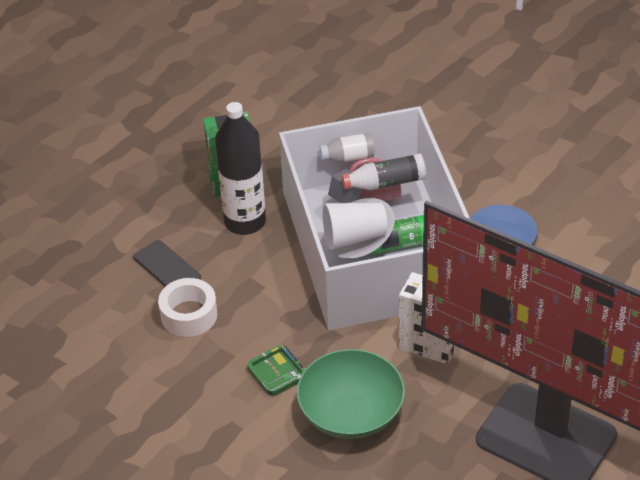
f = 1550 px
Q: Work out whether the phone at (164, 263) or the monitor at (535, 340) is the more distant one. Answer in a sentence.
A: Of the phone at (164, 263) and the monitor at (535, 340), the camera is farther from the phone.
Q: What is the true 3D distance from the spot at pixel (624, 341) to the phone at (164, 263)? Answer in a sentence.
A: From the spot at pixel (624, 341) to the phone at (164, 263) it is 1.03 m.
Q: is the spot at pixel (450, 311) nearer to camera compared to the spot at pixel (342, 164)
Return a boolean.
A: True
Q: how far away is the spot at pixel (2, 156) from the camera in this shot
Use a full sentence.
A: The distance between the camera and the spot at pixel (2, 156) comes out to 3.40 m.
Q: Estimate the distance between the camera and the cup at (353, 222). Answer in a sentence.
A: In camera coordinates, the cup at (353, 222) has a depth of 3.01 m.
Q: Find the distance between the monitor at (535, 340) and the cup at (353, 222). Answer in a sentence.
A: The cup at (353, 222) lies at a distance from the monitor at (535, 340) of about 0.51 m.
Q: Tell me which of the spot at pixel (624, 341) and the spot at pixel (99, 84) sits nearer to the lens. Answer in a sentence.
A: Comparing the spot at pixel (624, 341) and the spot at pixel (99, 84), the smaller distance from the camera belongs to the spot at pixel (624, 341).
Q: What is the distance between the camera and the spot at pixel (583, 441)? Answer in a sentence.
A: By my estimate, the spot at pixel (583, 441) is 2.80 m from the camera.
